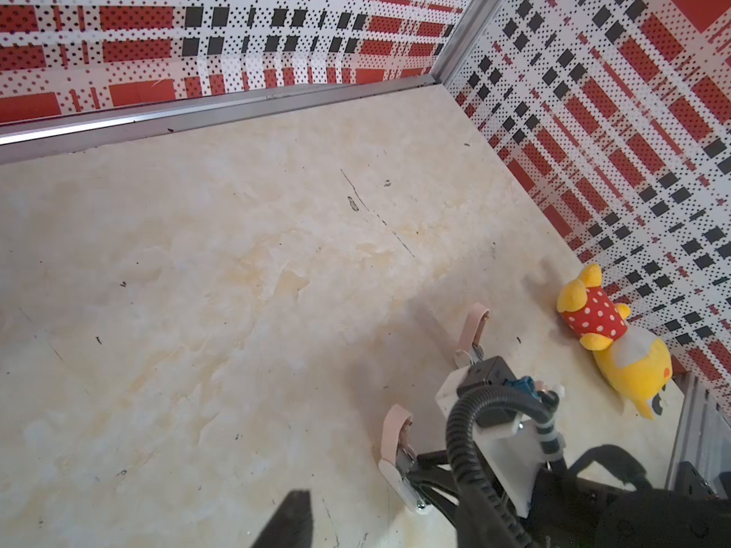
Say whether the stapler seen at column 396, row 438 is less than 10 centimetres from the pincer tips. (Y/N)
Answer:
N.
